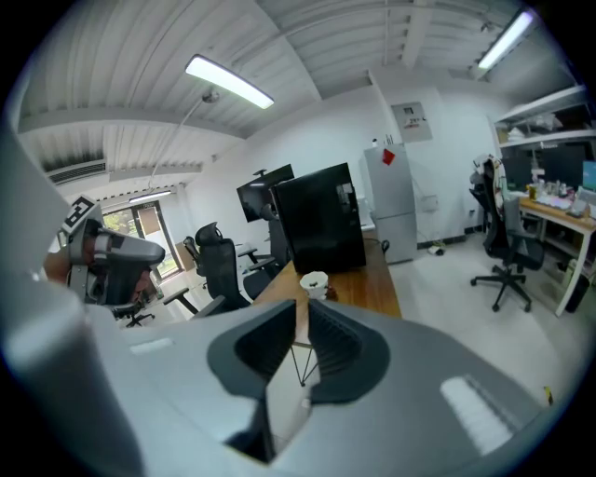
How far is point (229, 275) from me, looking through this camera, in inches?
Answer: The camera is 36.3 inches from point (229, 275).
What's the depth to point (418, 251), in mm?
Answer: Point (418, 251) sits about 1708 millimetres away.
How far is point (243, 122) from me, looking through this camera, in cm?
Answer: About 216.1 centimetres.
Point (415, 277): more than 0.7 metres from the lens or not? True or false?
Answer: true
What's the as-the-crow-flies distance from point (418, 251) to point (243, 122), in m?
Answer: Best guess: 3.740 metres.
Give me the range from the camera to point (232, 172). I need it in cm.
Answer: Estimated at 287.7 centimetres.
